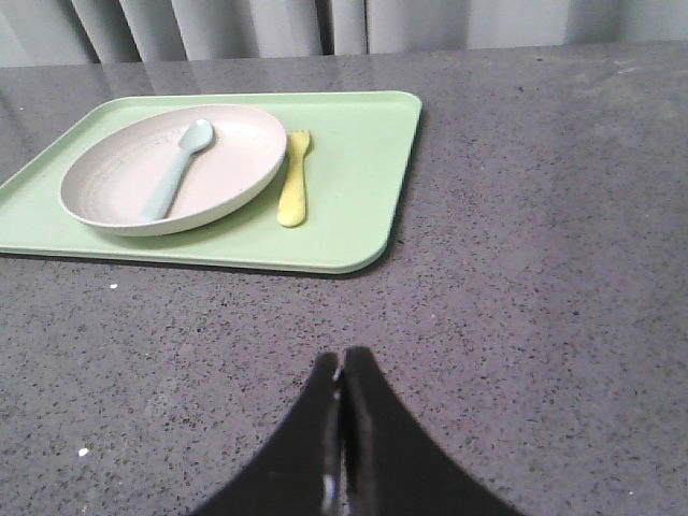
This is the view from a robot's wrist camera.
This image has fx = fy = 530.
The point at (554, 48) has a depth from the camera of 59.9 cm.
The distance between the camera and the point at (283, 219) comes out to 41.2 cm.
The z-distance from the camera to the point at (491, 461) is 25.4 cm.
The distance separating the point at (554, 48) and the point at (525, 355) is roughly 43.5 cm.
